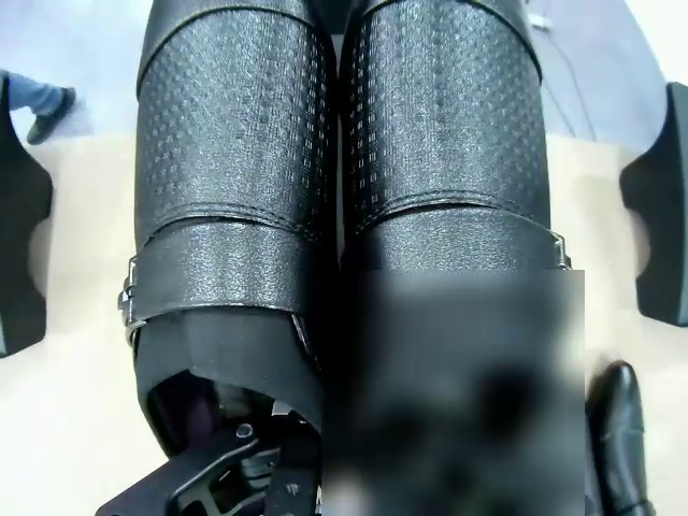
In camera coordinates, the point at (473, 280) has a depth of 9.0 cm.
Between the point at (92, 89) and the point at (595, 313), the nearer to the camera turns out to be the point at (595, 313).
In this image, the depth of the point at (229, 278) is roughly 9.4 cm.
Measured from the camera, the point at (99, 376) is 29.2 cm away.
Between the point at (478, 411) and the point at (586, 58), the one more in the foreground is the point at (478, 411).
